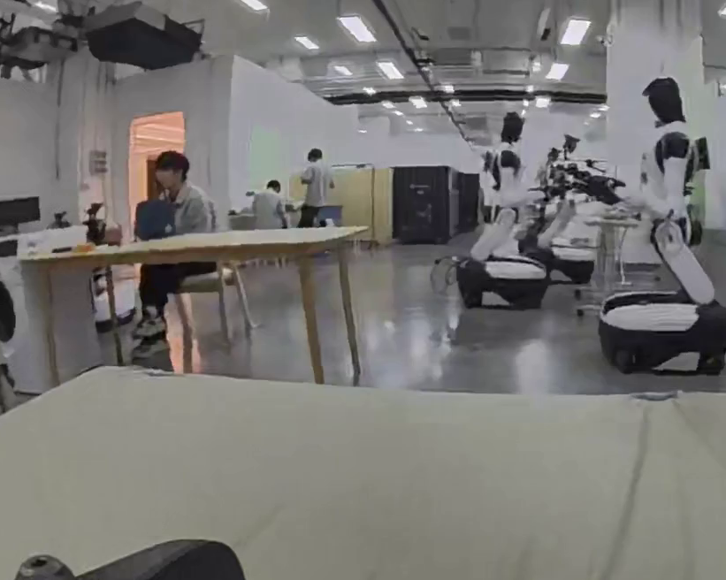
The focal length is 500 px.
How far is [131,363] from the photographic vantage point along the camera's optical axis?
3.05 m

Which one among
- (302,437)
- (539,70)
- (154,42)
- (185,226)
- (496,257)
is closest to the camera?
(302,437)

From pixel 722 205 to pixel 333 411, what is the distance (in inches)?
132.13

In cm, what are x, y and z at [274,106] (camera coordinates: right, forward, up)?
(-156.3, 793.4, 292.1)

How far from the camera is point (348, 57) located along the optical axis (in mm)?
8357

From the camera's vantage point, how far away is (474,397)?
1075 millimetres

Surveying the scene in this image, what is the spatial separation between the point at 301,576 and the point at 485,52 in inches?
358.05

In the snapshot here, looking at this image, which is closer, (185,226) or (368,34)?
(185,226)

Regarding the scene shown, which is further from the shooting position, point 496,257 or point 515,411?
point 496,257

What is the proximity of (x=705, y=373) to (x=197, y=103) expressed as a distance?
7277 mm

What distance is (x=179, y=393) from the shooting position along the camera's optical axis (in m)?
1.22

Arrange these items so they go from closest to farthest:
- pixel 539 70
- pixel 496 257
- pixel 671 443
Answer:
1. pixel 671 443
2. pixel 496 257
3. pixel 539 70

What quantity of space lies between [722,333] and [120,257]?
286.1 centimetres

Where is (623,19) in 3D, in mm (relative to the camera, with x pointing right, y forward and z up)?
(2812, 4791, 3285)

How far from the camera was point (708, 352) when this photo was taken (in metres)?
2.01

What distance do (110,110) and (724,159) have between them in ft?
27.26

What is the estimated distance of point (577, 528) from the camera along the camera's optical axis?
1.883 ft

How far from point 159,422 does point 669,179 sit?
2243 mm

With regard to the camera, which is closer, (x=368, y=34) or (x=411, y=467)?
(x=411, y=467)

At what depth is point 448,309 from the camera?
403.4 cm

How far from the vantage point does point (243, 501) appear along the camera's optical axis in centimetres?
73.6

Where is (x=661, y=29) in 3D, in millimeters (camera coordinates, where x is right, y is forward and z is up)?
(3223, 4621, 3159)

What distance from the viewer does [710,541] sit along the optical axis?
47.2 centimetres
